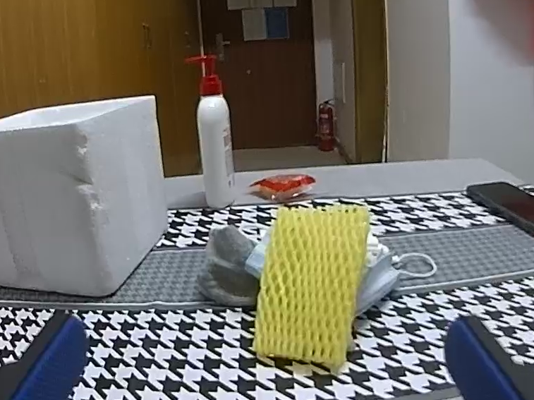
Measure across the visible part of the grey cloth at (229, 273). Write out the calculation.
True size: about 6.3 cm
Edges: (223, 305), (239, 231)
Size in pixels = sqrt((239 - 223)^2 + (305 - 231)^2) = 76 px
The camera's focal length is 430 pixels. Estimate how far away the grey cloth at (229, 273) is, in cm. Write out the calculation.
Distance from the camera = focal length * true size / size in pixels = 430 * 6.3 / 76 = 35.6 cm
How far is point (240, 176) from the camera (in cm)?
70.6
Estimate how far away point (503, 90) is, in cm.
139.2
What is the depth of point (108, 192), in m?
0.365
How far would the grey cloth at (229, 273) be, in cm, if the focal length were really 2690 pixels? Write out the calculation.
Distance from the camera = focal length * true size / size in pixels = 2690 * 6.3 / 76 = 223.0 cm
